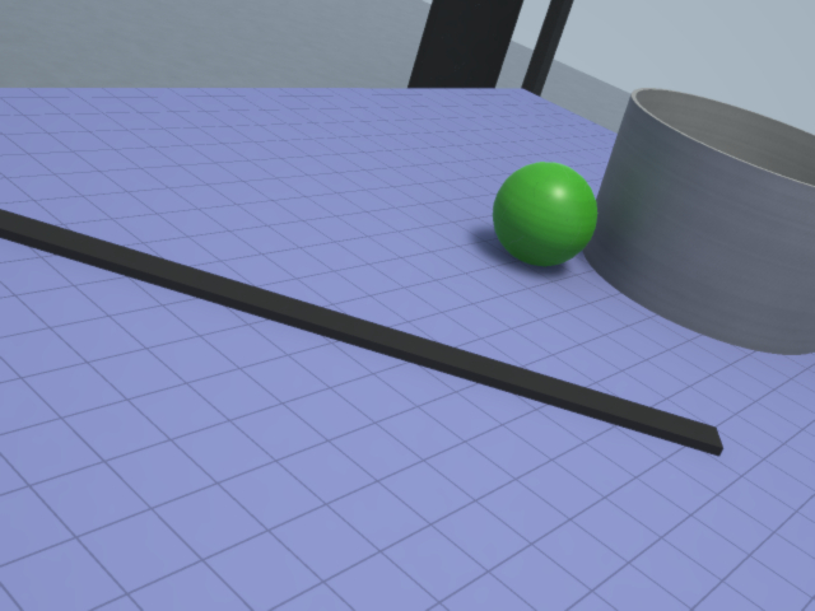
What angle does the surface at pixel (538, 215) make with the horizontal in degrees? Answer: 76
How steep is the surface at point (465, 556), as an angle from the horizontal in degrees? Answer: 0
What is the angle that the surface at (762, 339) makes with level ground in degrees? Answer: 86
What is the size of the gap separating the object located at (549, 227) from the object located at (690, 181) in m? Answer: 0.010
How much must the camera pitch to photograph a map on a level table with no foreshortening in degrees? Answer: 65
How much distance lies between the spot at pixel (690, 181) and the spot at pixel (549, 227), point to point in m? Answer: 0.053
